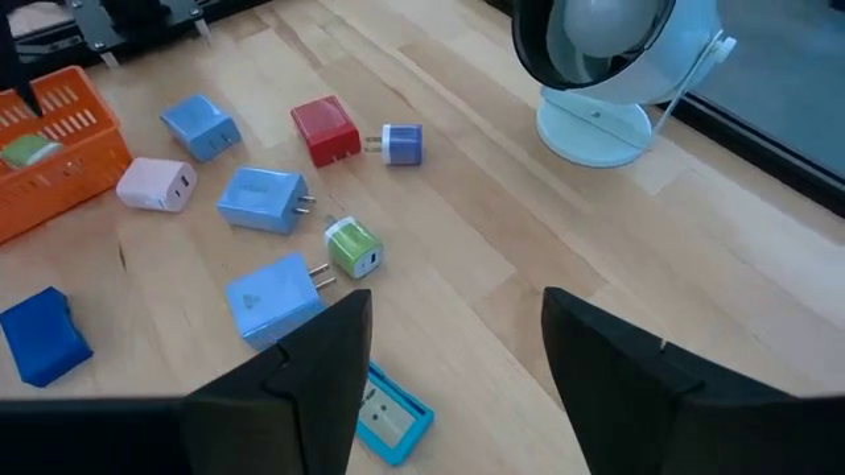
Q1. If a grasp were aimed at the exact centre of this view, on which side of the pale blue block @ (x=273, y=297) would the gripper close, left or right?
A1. Right.

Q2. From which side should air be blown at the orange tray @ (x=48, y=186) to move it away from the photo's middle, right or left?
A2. Right.

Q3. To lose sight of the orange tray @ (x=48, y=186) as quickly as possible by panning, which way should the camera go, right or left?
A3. Right.

